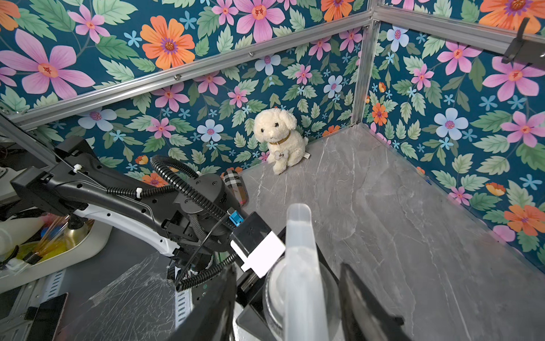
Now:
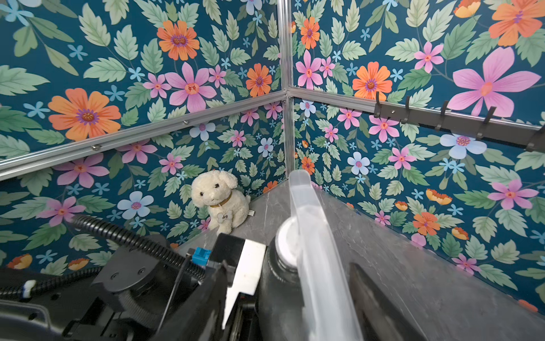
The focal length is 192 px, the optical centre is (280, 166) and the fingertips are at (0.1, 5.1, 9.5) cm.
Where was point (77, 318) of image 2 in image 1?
[169, 218]
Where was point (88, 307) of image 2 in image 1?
[174, 214]
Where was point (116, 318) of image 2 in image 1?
[190, 226]
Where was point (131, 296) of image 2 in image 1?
[197, 218]
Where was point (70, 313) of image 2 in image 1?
[164, 213]
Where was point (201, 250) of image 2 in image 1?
[238, 214]
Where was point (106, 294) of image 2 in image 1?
[182, 211]
